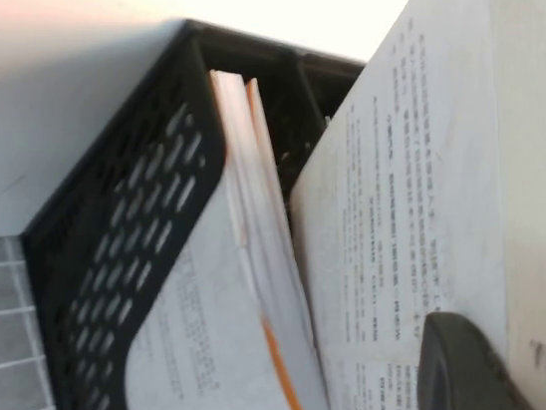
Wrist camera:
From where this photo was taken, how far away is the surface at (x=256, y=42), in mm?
About 367 mm
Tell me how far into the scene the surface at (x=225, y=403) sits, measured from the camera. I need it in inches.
About 12.0 in
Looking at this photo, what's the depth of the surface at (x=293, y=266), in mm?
About 289 mm
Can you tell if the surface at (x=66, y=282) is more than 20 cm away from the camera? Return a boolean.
True
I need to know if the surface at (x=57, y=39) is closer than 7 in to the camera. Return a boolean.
False
